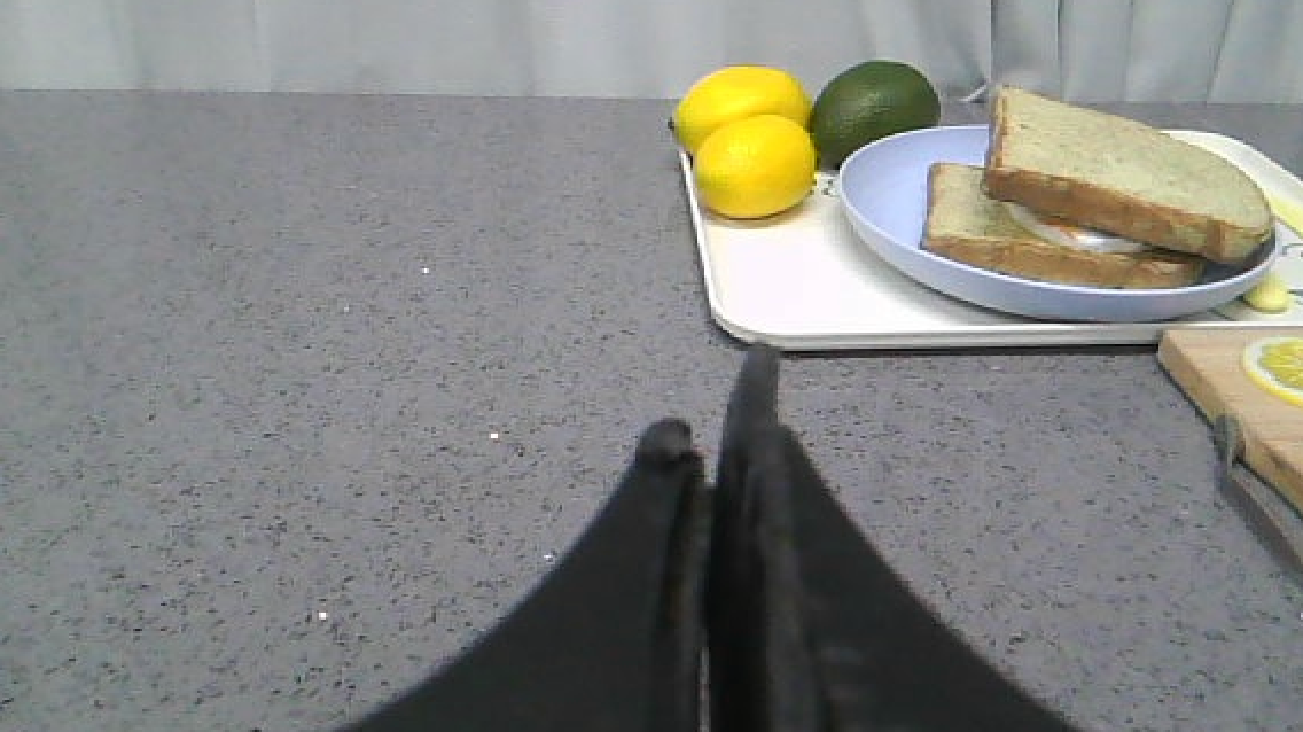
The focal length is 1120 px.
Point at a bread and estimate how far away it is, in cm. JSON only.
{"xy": [1099, 170], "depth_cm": 55.7}
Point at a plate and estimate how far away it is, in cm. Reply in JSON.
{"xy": [884, 177], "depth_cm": 65.1}
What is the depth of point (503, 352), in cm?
49.8
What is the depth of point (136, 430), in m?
0.44
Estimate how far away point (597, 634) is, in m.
0.08
